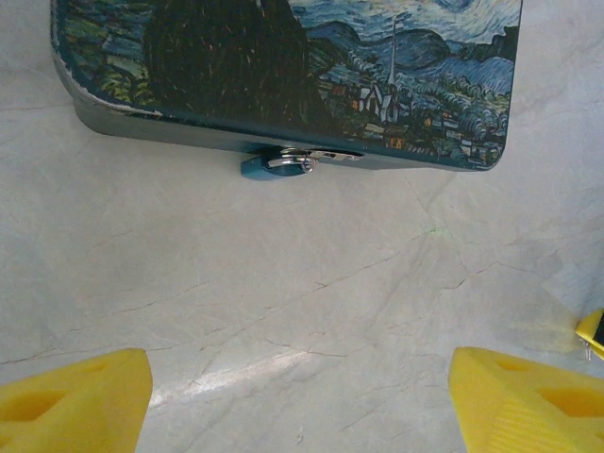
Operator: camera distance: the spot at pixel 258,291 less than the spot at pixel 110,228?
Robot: No.
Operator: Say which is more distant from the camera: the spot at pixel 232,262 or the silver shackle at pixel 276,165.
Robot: The spot at pixel 232,262.
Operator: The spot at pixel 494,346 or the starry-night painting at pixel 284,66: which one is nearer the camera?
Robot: The starry-night painting at pixel 284,66.
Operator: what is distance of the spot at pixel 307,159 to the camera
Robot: 15.4 centimetres.
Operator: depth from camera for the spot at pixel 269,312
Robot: 20.2 centimetres.
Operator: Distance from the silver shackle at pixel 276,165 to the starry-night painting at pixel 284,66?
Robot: 5.5 centimetres.
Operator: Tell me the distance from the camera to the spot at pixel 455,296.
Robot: 28.0 centimetres.
